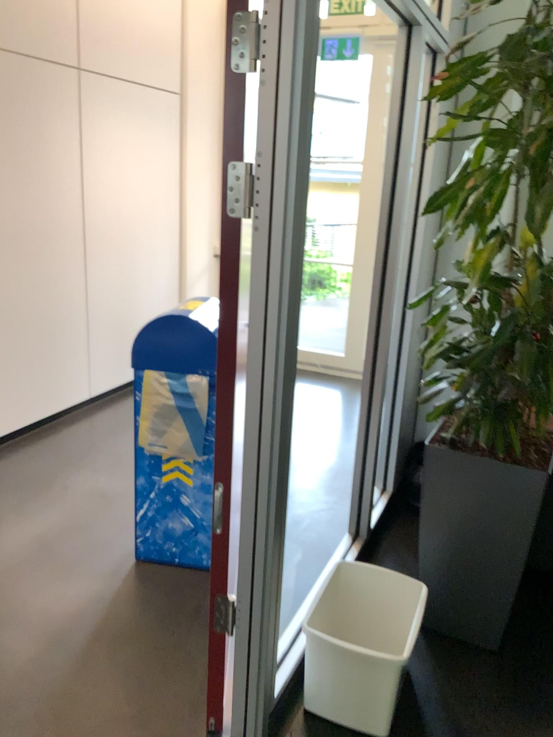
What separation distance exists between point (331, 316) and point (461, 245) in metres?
0.60

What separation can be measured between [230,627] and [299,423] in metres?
1.36

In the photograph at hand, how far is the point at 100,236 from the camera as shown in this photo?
4074mm

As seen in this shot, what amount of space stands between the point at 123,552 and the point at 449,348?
161 cm

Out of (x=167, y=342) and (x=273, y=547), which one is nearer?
(x=273, y=547)

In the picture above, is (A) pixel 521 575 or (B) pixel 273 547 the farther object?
(A) pixel 521 575

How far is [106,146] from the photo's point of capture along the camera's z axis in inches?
157

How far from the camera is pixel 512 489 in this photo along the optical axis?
6.56 ft

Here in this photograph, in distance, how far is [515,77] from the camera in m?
1.82

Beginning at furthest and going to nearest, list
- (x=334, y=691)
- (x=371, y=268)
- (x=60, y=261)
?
(x=60, y=261)
(x=371, y=268)
(x=334, y=691)

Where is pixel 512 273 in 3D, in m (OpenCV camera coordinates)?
(0.74, -0.27, 1.94)

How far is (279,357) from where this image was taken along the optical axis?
4.73 feet

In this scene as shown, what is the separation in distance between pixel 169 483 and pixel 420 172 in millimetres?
1711

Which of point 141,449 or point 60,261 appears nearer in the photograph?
point 141,449

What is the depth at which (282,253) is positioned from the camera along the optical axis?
4.47 ft

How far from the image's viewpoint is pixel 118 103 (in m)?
4.03

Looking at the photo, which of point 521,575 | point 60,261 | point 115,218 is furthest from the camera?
point 115,218

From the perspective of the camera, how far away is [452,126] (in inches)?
80.4

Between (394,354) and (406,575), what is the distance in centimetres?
85

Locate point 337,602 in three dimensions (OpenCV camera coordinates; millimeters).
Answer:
(216, 845, 2166)

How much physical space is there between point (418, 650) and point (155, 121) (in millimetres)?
3793

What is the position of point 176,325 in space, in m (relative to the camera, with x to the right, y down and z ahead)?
(-0.38, -0.13, 2.37)

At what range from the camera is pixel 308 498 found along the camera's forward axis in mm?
3041
